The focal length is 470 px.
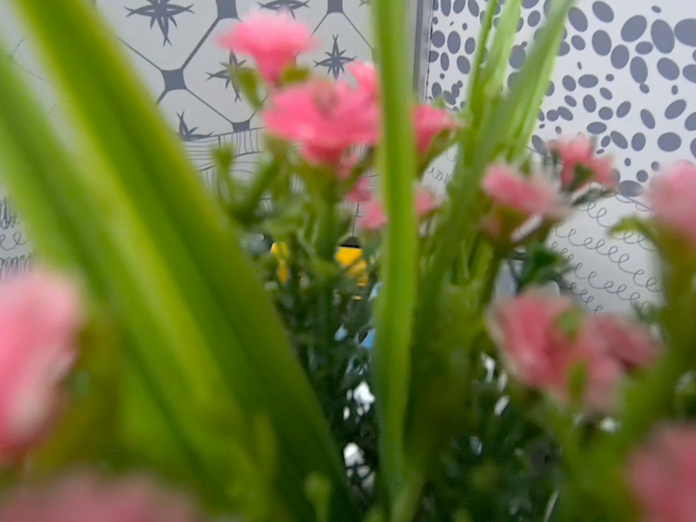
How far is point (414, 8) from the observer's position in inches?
21.03

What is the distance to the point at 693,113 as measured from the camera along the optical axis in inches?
12.88

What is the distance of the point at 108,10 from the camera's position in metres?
0.423

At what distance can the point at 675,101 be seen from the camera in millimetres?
336

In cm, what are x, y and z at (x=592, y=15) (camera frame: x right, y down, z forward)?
(20.5, -19.0, 37.6)

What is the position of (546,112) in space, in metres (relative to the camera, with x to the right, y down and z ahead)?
(0.194, -0.134, 0.443)

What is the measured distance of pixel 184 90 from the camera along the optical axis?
0.480 metres

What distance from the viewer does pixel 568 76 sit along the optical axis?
0.411 meters

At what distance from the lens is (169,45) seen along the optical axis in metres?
0.455

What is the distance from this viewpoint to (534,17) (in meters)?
0.413

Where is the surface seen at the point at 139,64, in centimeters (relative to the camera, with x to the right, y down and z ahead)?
(-18.3, -16.4, 45.2)

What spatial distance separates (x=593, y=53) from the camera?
15.16 inches
